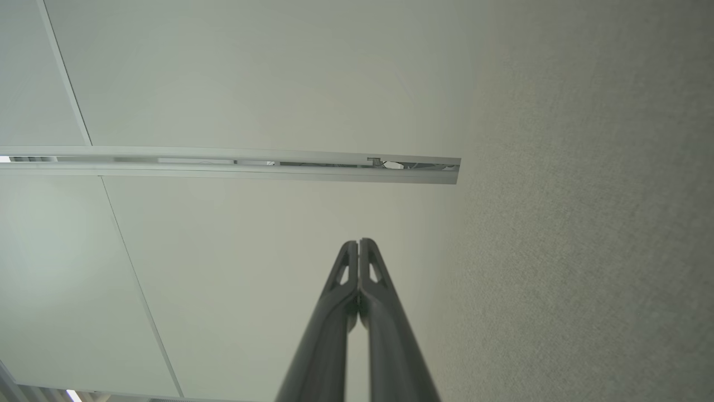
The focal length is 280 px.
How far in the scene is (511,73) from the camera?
0.27 meters

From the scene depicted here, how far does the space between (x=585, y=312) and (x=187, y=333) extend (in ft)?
3.70

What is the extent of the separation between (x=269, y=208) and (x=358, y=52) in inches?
17.91

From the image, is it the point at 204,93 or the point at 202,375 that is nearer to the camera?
the point at 204,93

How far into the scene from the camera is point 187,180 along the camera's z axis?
753 millimetres

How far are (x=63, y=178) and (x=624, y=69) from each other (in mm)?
1183

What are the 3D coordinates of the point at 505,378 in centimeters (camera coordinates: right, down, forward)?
(13.3, 13.8, 24.2)

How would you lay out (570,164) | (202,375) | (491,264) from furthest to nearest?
(202,375), (491,264), (570,164)

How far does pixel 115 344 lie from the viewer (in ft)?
3.31

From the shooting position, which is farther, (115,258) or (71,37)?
(115,258)

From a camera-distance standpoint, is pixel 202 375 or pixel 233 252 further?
pixel 202 375

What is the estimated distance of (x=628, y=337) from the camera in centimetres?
13.6

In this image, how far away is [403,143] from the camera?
70.3 centimetres

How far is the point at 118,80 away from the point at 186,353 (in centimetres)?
88.8

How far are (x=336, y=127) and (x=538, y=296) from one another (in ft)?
1.97

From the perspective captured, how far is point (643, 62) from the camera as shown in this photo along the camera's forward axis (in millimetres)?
135

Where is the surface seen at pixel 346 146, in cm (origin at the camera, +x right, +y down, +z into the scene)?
(-2.6, -19.8, 71.0)

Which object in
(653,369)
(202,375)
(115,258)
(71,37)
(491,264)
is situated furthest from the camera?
(202,375)

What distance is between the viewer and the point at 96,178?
0.77m

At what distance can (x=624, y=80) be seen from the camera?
0.15m

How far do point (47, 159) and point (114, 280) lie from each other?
40.7 centimetres

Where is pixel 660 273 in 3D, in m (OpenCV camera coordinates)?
(0.143, 0.024, 0.122)

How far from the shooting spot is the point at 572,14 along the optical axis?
0.618ft
